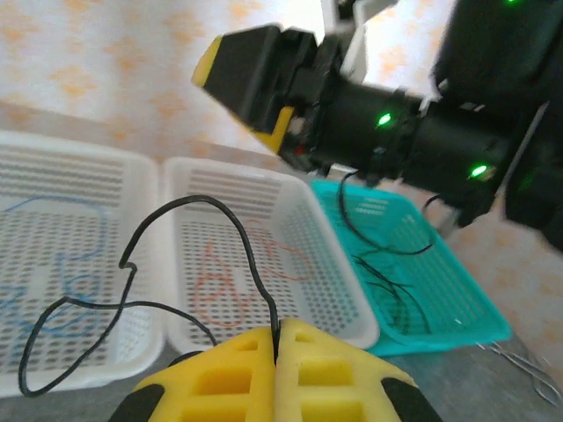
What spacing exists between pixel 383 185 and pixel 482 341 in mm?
415

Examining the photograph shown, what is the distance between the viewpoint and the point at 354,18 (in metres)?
0.222

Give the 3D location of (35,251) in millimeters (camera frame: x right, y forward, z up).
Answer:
(-322, 457, -53)

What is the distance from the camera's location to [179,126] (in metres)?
0.607

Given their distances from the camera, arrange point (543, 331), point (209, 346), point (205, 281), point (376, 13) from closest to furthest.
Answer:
point (376, 13) < point (209, 346) < point (205, 281) < point (543, 331)

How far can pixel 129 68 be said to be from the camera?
52.7 centimetres

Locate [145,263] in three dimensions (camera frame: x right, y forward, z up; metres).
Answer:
(-0.158, 0.415, -0.062)

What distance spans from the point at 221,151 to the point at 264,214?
0.145 metres

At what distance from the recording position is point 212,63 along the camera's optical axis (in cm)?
20.7

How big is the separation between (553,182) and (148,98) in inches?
21.83

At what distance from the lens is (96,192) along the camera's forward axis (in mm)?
533

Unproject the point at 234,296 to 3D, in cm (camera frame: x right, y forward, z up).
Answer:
(-6.4, 51.9, -12.7)

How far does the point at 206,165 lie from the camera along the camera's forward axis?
0.582 meters

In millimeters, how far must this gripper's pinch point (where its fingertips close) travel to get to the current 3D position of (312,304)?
459

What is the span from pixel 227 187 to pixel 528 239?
68.7 centimetres

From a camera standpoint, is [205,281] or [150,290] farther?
[205,281]

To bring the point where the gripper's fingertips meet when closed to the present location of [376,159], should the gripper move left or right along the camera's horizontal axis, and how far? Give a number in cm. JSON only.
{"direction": "right", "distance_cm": 5.8}

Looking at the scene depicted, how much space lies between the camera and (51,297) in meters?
0.418

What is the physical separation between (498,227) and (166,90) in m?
0.813

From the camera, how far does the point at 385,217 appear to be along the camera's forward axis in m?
0.775

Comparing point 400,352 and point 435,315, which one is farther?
point 435,315

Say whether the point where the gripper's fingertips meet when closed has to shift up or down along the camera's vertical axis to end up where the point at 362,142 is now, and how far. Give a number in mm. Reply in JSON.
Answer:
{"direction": "up", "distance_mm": 76}

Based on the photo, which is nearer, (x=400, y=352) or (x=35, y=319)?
(x=35, y=319)

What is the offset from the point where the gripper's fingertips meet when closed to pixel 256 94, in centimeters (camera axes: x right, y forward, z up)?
(-1.3, 10.5, 10.2)

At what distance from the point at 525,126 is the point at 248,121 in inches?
5.81

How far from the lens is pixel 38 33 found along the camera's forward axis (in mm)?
472

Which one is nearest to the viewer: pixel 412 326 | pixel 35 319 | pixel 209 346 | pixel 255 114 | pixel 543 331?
pixel 255 114
